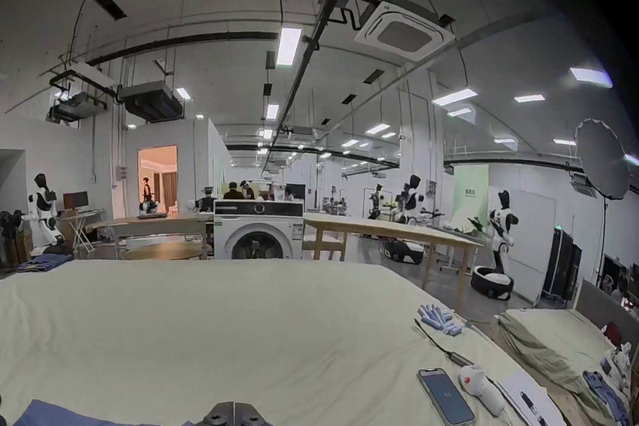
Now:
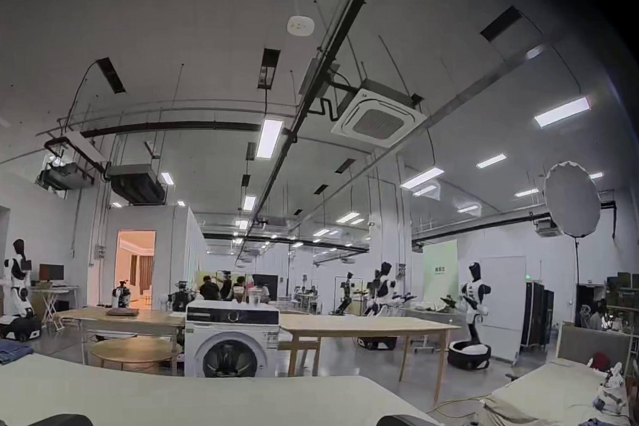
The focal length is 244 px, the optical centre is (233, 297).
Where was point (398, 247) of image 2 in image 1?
[429, 165]
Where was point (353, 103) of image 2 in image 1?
[376, 14]
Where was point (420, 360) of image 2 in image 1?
[443, 278]
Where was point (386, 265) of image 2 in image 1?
[414, 178]
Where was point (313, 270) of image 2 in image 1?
[342, 182]
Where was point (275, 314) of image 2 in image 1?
[299, 207]
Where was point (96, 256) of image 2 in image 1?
[118, 178]
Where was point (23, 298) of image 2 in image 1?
[52, 227]
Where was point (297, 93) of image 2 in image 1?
[315, 2]
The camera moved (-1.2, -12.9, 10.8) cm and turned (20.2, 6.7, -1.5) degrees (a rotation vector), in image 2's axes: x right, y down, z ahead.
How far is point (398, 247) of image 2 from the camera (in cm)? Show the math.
In image 1: (429, 165)
Lens distortion: too large to triangulate
Depth ≈ 558.1 cm
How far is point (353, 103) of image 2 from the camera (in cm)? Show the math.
In image 1: (376, 14)
Lens distortion: too large to triangulate
Depth ≈ 209.3 cm
